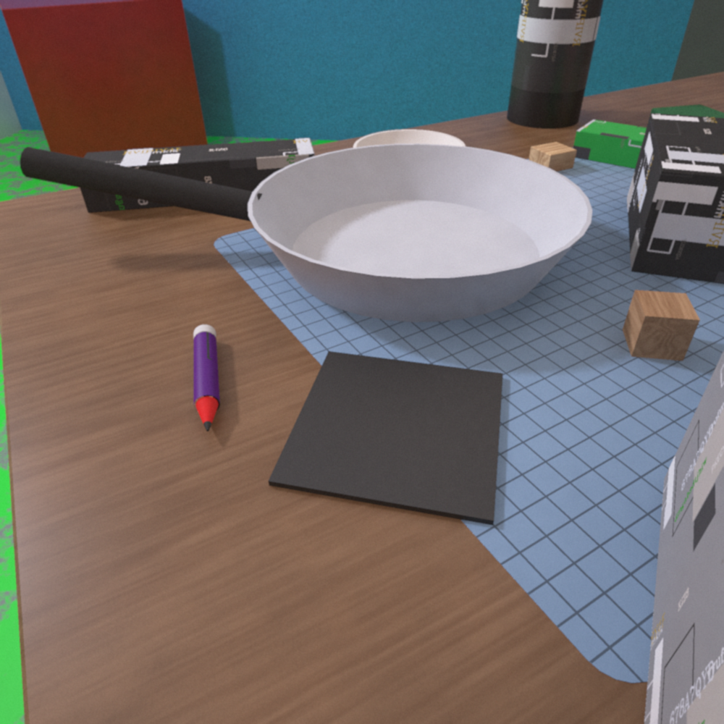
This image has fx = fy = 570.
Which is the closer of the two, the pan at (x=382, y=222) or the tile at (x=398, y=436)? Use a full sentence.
Of the pan at (x=382, y=222) and the tile at (x=398, y=436), the shallower in depth is the tile.
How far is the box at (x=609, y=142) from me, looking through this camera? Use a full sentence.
The box at (x=609, y=142) lies at roughly 57.2 cm from the camera.
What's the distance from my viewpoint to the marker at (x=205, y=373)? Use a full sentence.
The camera is separated from the marker at (x=205, y=373) by 30.3 cm.
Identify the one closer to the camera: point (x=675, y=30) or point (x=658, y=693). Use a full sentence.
Between point (x=675, y=30) and point (x=658, y=693), the one closer to the camera is point (x=658, y=693).
